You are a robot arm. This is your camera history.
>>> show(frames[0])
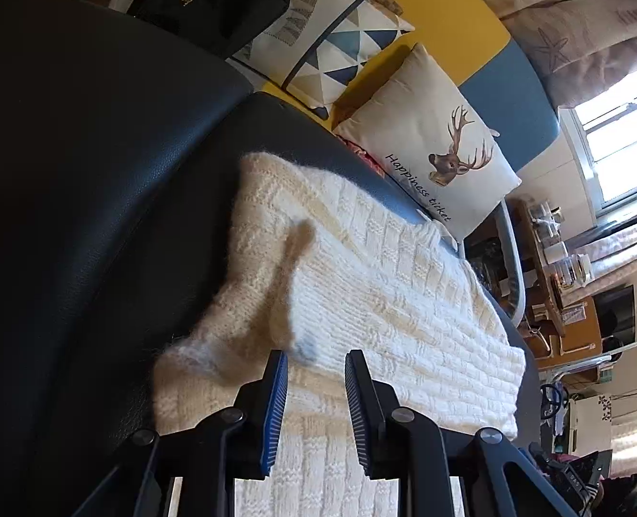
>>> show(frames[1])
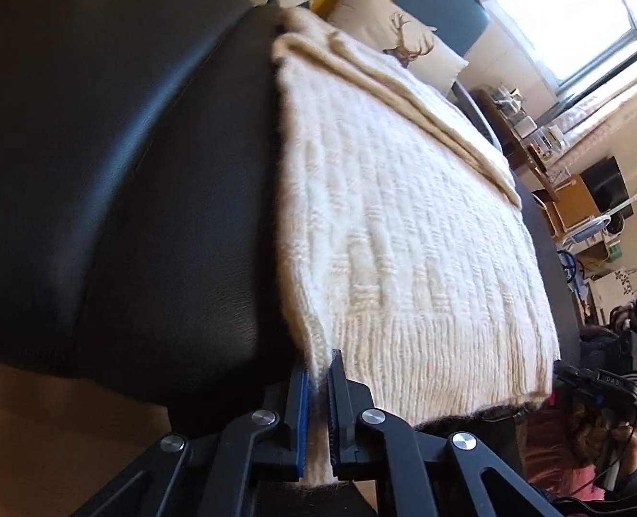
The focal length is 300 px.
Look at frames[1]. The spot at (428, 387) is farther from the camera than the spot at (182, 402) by 2.4 centimetres.
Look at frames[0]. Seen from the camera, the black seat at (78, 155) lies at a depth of 12.7 centimetres.
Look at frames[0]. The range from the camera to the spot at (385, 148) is 65.0 centimetres.
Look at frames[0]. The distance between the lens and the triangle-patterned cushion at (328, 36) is 47.7 centimetres.
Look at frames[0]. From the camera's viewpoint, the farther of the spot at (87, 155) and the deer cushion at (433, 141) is the deer cushion at (433, 141).
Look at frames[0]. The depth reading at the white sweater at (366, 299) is 18.1 centimetres.
